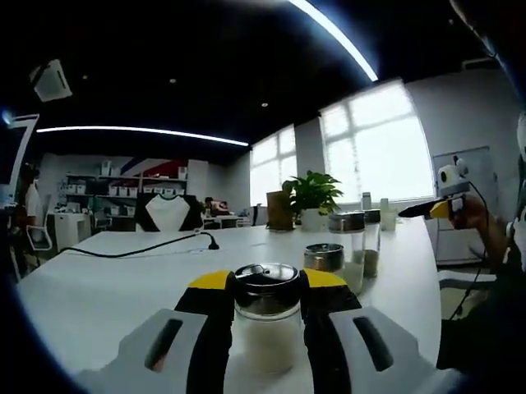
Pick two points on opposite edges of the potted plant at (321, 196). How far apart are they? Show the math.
Actual size ≈ 29.8 cm
Edge pixels: (293, 210), (337, 189)
Size in the image = √((337 − 293)² + (210 − 189)²) = 49 px
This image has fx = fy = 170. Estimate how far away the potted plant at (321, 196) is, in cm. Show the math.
Distance = focal length × actual size ÷ size in the image = 170 × 29.8 ÷ 49 = 103.4 cm
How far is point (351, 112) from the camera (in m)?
2.41
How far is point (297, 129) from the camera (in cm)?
339.3
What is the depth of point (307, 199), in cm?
101.8
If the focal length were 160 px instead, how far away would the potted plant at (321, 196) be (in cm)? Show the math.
Distance = focal length × actual size ÷ size in the image = 160 × 29.8 ÷ 49 = 97.3 cm
